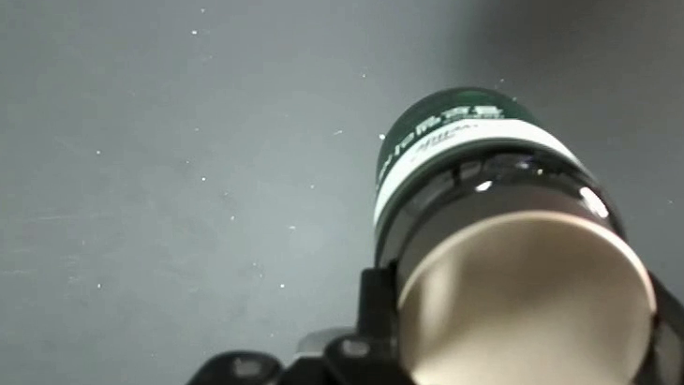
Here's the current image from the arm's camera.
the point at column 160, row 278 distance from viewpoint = 44.6 centimeters
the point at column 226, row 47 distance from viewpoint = 40.0 centimeters
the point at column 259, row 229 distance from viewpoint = 42.8 centimeters
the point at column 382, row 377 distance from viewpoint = 11.2 centimeters
